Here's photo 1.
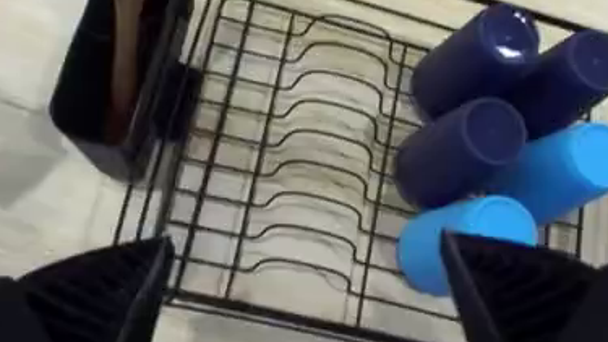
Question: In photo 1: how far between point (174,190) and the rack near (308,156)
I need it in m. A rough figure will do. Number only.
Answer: 0.13

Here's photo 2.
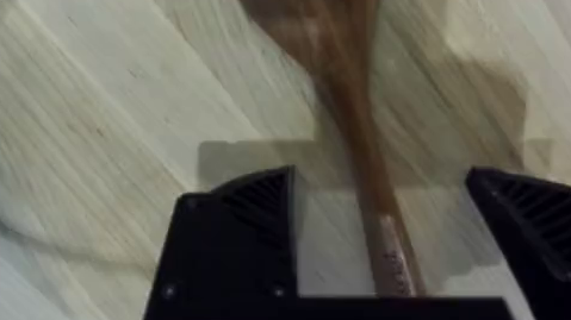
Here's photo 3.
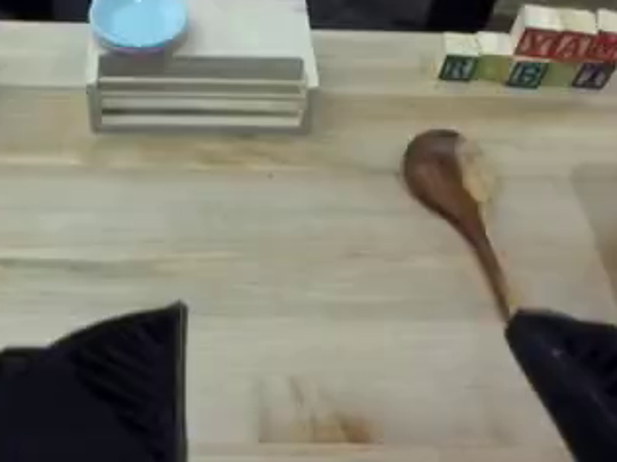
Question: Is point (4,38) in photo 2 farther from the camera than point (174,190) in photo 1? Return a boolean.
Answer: false

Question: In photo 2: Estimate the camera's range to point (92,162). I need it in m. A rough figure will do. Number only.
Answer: 0.20

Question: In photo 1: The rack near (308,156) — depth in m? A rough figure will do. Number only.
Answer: 0.55

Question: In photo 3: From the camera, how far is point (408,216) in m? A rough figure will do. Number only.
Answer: 0.58

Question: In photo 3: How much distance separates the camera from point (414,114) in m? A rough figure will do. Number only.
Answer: 0.65

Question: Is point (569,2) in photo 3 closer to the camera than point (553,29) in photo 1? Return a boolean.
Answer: false

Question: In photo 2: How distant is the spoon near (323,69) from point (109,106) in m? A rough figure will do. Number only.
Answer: 0.10

